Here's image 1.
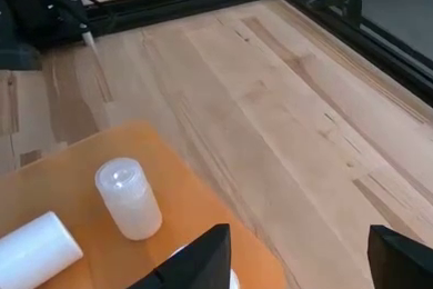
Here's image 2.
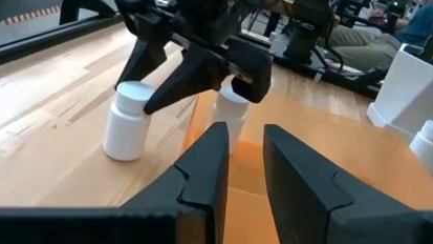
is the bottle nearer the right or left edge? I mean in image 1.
Left
